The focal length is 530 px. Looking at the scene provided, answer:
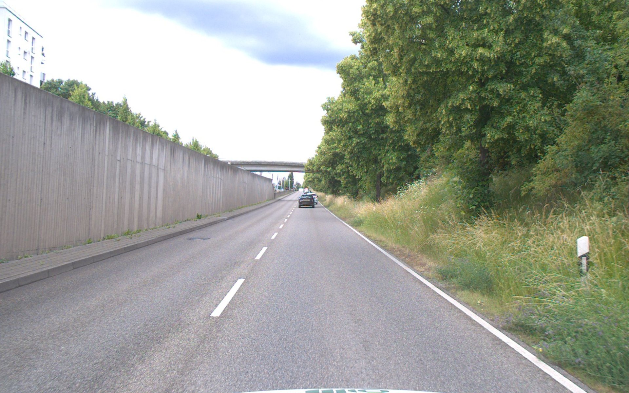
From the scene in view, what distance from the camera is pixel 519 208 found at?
12.4 metres

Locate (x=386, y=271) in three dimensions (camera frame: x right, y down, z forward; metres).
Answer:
(1.39, 1.55, 10.99)

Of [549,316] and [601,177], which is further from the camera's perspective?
[601,177]

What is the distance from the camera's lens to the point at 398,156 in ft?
104

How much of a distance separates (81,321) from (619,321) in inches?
234

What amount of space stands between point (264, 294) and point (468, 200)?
23.9 ft

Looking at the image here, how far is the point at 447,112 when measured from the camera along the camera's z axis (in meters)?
12.2

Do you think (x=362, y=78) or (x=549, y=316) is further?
(x=362, y=78)

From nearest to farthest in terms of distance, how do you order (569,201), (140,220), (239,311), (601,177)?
(239,311)
(601,177)
(569,201)
(140,220)

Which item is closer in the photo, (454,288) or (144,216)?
(454,288)

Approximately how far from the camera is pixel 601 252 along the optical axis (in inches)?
260

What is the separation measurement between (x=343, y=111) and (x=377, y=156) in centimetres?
439

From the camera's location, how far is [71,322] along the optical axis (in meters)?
6.41

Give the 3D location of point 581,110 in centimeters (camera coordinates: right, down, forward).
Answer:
(492, -148, 992)

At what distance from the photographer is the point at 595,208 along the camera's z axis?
8689 mm

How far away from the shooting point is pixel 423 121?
15381 millimetres

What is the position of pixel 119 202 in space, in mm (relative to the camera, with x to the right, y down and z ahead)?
(-6029, 270, 15887)

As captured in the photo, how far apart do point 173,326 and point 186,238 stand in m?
12.7

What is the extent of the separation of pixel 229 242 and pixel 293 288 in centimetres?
884

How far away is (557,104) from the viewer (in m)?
12.0

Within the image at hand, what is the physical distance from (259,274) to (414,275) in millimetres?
3088

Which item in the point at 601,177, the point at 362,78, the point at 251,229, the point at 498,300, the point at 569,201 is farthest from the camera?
the point at 362,78

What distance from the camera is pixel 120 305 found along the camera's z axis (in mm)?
7407
